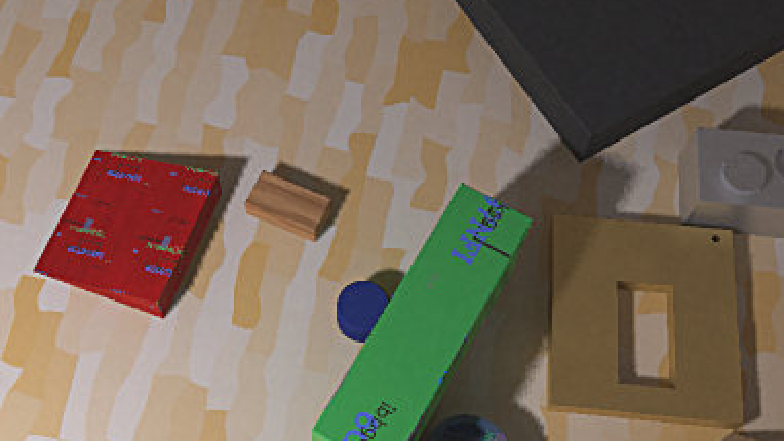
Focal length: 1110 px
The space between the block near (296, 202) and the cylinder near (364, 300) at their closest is 4.7 centimeters.
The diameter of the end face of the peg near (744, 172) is 2.8 centimeters.
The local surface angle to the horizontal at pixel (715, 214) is 90°.
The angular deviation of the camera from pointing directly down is 24°.
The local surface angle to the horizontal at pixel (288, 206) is 1°.
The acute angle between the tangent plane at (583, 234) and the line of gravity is 90°.
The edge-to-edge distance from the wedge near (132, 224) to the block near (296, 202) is 2.3 centimeters.
